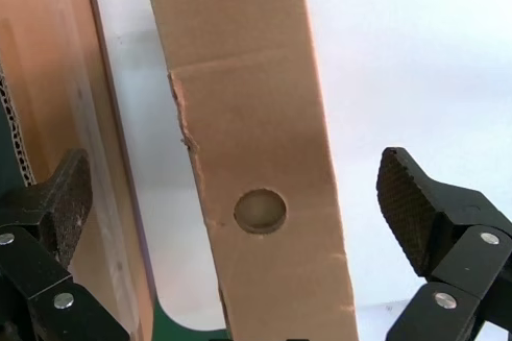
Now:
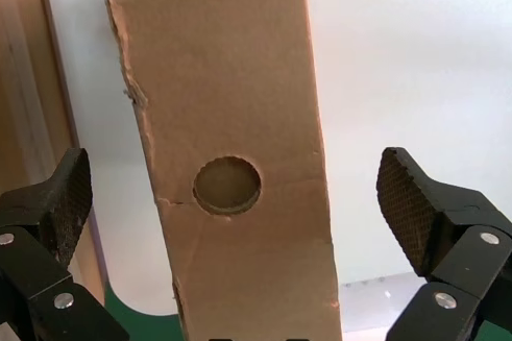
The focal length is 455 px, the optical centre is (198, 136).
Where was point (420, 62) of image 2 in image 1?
[444, 93]
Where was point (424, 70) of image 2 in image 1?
[449, 100]
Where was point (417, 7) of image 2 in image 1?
[438, 43]
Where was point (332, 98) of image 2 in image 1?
[360, 128]
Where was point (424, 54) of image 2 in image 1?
[448, 86]
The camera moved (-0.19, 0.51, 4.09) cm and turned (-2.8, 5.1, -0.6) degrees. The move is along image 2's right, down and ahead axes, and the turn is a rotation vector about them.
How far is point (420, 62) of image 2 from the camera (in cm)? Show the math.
In image 1: (444, 93)
Lens distortion: small
Without the rotation = (444, 93) rotated by (2.8, -5.1, 0.6) degrees = (396, 75)
Shift in x = 396 - 420 = -24 px
Pixels from centre = 396 - 198 = 198 px
Depth = (focal length × move right - pixels from centre × move ahead) / shift = (455 × (-0.19) - 198 × 4.09) / (-24) = (-86.45 - 809.82) / (-24) = -896.27 / (-24) = 37.3 cm
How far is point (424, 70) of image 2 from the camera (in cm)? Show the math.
In image 1: (449, 100)
Lens distortion: small
Without the rotation = (449, 100) rotated by (2.8, -5.1, 0.6) degrees = (400, 82)
Shift in x = 400 - 424 = -24 px
Pixels from centre = 400 - 198 = 202 px
Depth = (focal length × move right - pixels from centre × move ahead) / shift = (455 × (-0.19) - 202 × 4.09) / (-24) = (-86.45 - 826.18) / (-24) = -912.63 / (-24) = 38.0 cm
